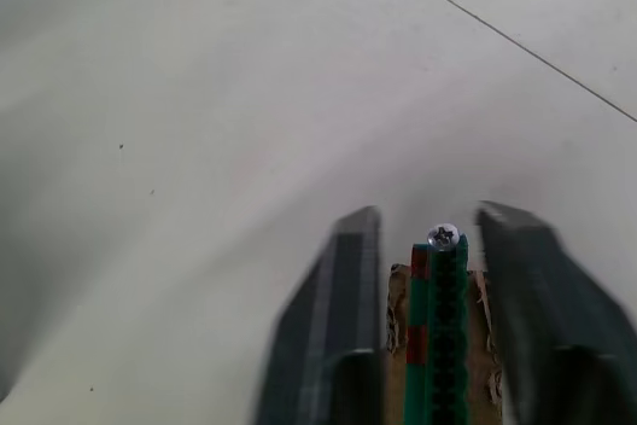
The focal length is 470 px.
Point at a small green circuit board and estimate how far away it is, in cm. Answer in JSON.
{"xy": [436, 377], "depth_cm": 9.2}
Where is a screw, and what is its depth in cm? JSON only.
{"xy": [443, 236], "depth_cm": 11.2}
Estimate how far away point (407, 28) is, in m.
0.178
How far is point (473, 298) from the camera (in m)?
0.107
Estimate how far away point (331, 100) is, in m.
0.162
